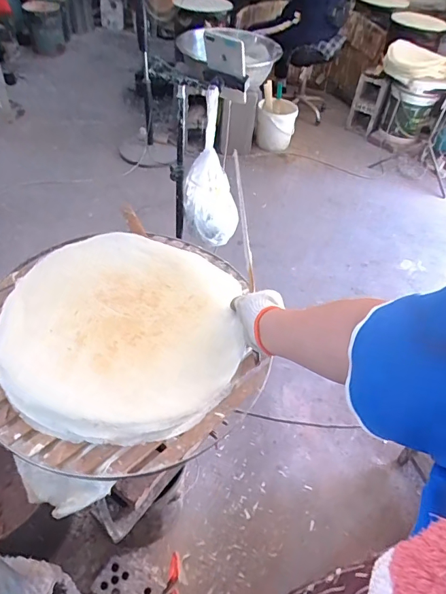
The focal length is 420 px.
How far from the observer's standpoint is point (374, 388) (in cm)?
35.0

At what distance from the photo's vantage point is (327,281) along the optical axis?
2.062m

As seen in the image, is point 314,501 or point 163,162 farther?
point 163,162

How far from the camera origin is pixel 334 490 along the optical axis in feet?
4.490

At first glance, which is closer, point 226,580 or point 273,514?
point 226,580

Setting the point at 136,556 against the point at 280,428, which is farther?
the point at 280,428

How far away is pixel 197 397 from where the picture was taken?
61.0 centimetres

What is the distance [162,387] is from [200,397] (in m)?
0.057

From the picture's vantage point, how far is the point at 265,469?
1.401 m

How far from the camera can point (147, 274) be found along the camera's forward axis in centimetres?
75.4

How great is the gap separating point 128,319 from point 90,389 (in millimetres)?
141

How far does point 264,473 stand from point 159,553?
0.400 meters

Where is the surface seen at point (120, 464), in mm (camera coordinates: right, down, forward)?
(-132, 216, 545)

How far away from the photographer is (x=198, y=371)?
64.0cm

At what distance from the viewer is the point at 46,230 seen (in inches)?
87.50

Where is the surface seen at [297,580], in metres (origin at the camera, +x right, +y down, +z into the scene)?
(0.210, 0.799, 1.192)

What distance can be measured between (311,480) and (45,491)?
103.0 cm

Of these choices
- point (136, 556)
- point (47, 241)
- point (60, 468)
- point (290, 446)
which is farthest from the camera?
point (47, 241)

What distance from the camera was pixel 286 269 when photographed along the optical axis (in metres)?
2.056

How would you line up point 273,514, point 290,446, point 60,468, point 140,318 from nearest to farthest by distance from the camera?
1. point 60,468
2. point 140,318
3. point 273,514
4. point 290,446

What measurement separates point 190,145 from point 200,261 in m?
2.173

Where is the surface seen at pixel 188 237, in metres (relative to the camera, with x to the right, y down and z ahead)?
(-0.087, -0.151, 1.072)

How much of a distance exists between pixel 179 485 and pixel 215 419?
1.705 feet
